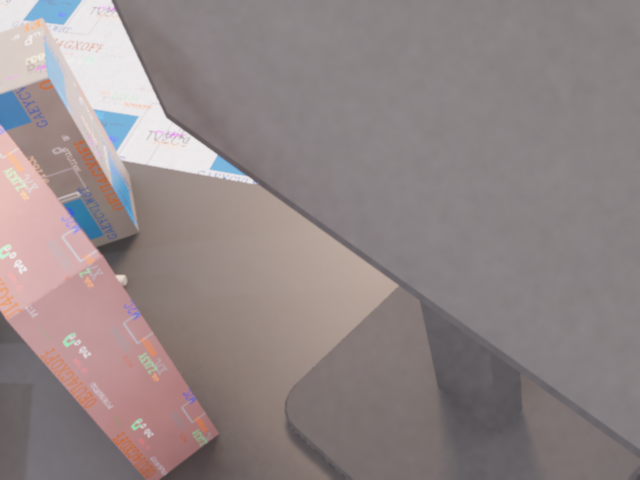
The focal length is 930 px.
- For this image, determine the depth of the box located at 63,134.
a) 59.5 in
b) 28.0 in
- b) 28.0 in
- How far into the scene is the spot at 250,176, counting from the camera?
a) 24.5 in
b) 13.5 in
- a) 24.5 in
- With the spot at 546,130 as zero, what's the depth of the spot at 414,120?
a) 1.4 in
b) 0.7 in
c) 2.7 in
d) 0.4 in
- c) 2.7 in
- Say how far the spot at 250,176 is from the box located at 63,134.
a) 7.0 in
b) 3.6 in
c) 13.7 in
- a) 7.0 in
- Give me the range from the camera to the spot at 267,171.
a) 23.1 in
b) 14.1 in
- a) 23.1 in
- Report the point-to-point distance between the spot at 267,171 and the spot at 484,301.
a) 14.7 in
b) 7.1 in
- b) 7.1 in
